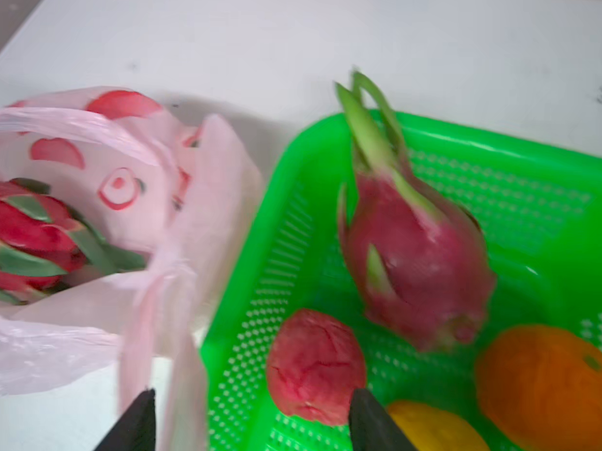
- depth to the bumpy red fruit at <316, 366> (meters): 0.207
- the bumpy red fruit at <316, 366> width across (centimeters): 6.5
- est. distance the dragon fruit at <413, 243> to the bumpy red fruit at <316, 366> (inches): 3.7
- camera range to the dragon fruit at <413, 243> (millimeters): 203
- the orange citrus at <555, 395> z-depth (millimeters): 185
